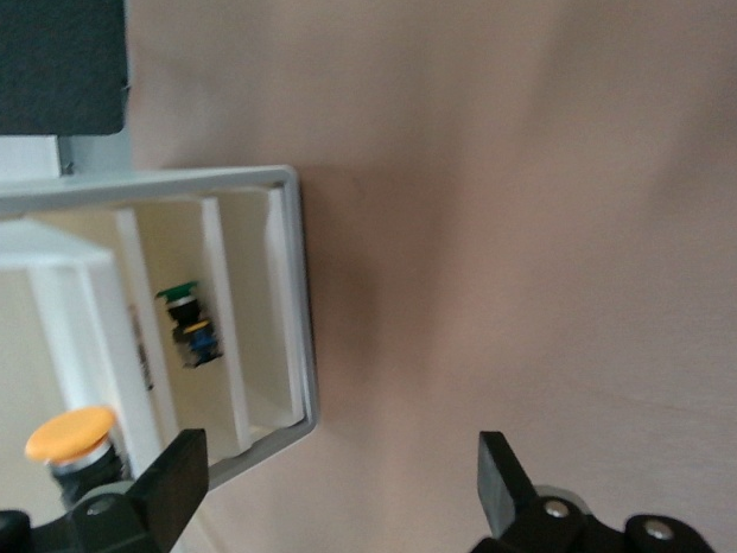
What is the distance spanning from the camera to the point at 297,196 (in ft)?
1.424

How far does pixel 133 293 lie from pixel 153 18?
1.374ft

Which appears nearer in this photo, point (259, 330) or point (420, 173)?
point (420, 173)

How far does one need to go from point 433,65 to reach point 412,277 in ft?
0.495

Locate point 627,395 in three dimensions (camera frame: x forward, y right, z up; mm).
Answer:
(260, 148, -68)

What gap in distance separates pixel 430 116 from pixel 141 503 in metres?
0.281

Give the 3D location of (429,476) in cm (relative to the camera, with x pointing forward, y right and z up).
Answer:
(39.6, 5.3, -17.4)

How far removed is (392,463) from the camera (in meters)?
0.430

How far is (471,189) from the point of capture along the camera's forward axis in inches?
12.02

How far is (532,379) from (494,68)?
0.649ft

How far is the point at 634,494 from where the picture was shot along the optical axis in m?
0.269

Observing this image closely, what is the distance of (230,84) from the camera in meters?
0.485

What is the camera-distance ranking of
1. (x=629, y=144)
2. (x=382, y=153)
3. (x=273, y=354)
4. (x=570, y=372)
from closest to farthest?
(x=629, y=144) → (x=570, y=372) → (x=382, y=153) → (x=273, y=354)

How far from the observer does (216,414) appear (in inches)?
18.60

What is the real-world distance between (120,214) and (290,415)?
0.269 meters

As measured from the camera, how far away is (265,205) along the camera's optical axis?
0.434m

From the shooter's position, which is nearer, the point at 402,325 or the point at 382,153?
the point at 382,153

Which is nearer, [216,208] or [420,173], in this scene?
[420,173]

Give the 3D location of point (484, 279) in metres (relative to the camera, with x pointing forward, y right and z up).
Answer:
(0.313, 0.079, -0.002)

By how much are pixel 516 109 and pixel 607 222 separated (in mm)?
84

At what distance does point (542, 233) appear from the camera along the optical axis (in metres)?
0.276

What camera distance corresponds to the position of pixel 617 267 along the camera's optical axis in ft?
0.818

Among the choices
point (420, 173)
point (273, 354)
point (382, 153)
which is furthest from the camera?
point (273, 354)
